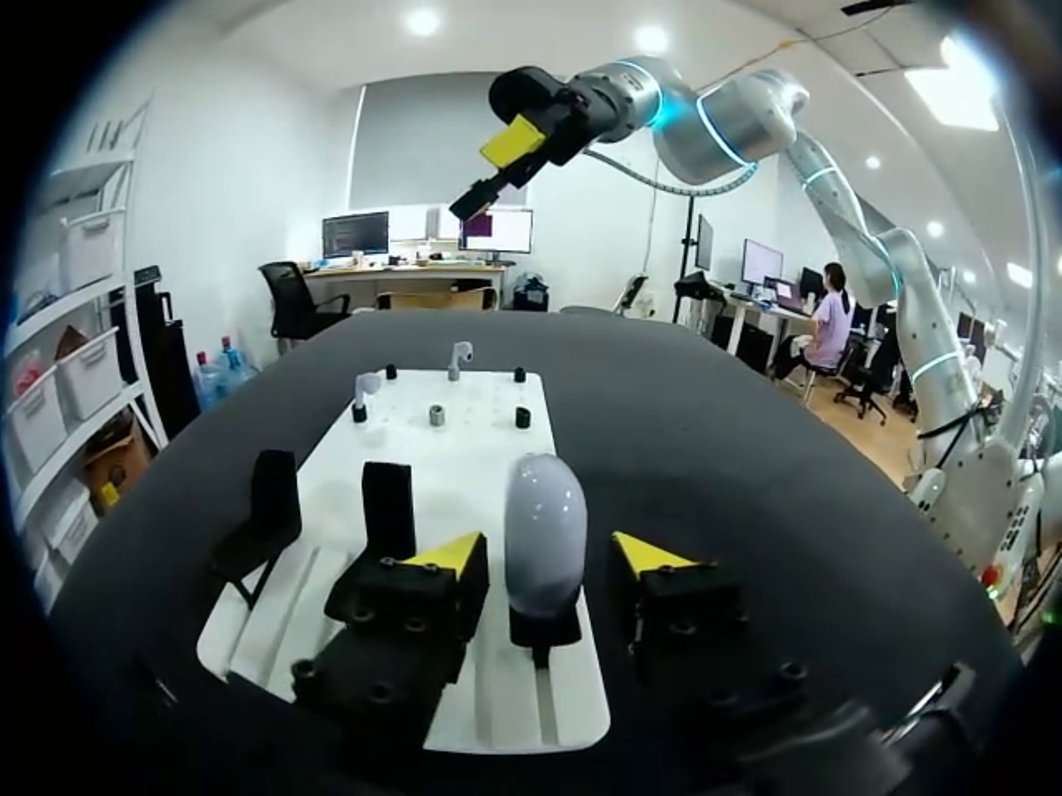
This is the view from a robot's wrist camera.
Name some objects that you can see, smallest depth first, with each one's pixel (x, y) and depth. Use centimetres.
- grey oval object: [546, 511]; 9.2 cm
- white board: [462, 441]; 22.2 cm
- white plastic hook: [462, 352]; 29.4 cm
- black office chair: [297, 317]; 168.8 cm
- computer monitor: [706, 231]; 199.7 cm
- computer monitor: [760, 262]; 214.7 cm
- computer monitor: [342, 236]; 218.2 cm
- computer monitor: [498, 229]; 224.1 cm
- computer monitor: [810, 281]; 225.6 cm

